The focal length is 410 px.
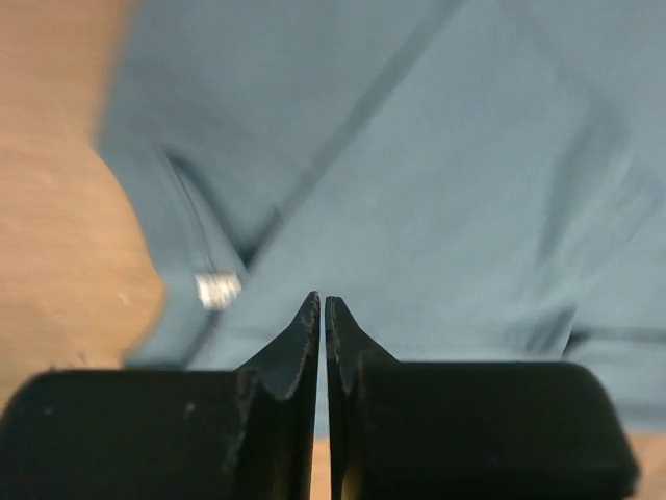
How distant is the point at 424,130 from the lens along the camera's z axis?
19.4 cm

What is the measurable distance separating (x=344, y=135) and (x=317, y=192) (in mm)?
29

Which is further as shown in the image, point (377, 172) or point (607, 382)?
point (607, 382)

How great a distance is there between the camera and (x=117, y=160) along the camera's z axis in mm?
183

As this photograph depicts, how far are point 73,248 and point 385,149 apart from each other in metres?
0.161

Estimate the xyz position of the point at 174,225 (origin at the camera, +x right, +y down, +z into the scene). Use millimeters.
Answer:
(-80, -13, 203)

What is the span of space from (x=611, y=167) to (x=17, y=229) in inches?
12.10

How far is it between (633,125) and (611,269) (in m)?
0.092

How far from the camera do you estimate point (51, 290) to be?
0.212 metres

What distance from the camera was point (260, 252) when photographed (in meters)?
0.216

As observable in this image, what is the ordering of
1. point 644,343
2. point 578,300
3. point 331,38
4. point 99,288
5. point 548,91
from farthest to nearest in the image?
1. point 644,343
2. point 578,300
3. point 99,288
4. point 548,91
5. point 331,38

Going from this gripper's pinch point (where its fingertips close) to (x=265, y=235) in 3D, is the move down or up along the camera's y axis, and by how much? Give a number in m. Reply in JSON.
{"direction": "up", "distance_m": 0.027}

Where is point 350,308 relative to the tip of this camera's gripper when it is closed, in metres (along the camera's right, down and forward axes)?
(0.013, 0.014, 0.086)

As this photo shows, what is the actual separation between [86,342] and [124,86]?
0.148 m

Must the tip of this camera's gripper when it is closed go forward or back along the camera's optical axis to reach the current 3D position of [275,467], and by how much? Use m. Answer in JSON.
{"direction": "back", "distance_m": 0.104}

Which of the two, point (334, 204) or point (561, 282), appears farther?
point (561, 282)

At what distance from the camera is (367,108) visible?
0.607 ft

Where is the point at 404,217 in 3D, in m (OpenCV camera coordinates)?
(0.036, -0.018, 0.210)

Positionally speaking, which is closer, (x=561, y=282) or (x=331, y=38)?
(x=331, y=38)

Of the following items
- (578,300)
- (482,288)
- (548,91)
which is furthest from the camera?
(578,300)

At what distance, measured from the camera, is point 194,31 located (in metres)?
0.160

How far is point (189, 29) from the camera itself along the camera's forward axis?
0.524ft

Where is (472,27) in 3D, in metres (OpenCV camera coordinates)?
(0.060, -0.097, 0.174)

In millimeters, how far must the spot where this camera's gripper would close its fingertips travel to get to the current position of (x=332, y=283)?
76

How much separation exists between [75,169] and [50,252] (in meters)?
0.049

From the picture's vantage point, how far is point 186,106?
0.571ft

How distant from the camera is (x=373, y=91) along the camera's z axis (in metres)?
0.182
